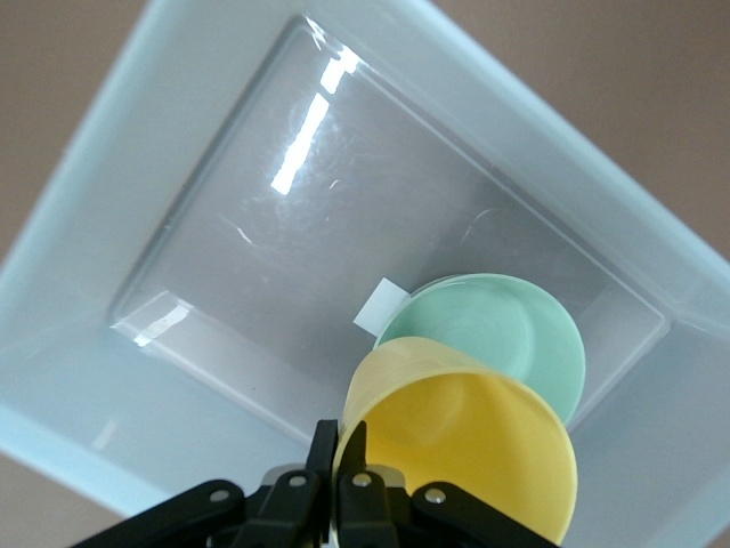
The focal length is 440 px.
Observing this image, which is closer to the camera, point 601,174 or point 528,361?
point 601,174

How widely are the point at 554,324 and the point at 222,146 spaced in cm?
21.7

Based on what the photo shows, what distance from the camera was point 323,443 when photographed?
14.2 cm

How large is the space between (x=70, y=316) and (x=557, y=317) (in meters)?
0.29

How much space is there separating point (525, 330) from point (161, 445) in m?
0.25

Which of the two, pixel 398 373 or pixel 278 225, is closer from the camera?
pixel 398 373

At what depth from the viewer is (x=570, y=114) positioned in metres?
0.26

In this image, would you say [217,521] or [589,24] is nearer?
[217,521]

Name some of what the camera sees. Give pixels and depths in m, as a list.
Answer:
- small plain yellow cup (468, 445): 0.201 m
- small pale sage-green bowl (503, 337): 0.284 m
- small white label (381, 307): 0.281 m

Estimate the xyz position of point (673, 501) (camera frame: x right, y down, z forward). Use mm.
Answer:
(158, 115, 227)

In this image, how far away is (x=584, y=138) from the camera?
260 mm

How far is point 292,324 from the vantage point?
28.4 centimetres

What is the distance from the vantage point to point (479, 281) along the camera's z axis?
0.26m

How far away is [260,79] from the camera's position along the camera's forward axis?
249mm

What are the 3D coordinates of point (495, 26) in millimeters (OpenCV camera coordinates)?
(71, -141, 245)

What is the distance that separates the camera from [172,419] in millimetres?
298

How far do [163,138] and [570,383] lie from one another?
0.892 ft

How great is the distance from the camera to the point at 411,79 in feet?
0.82
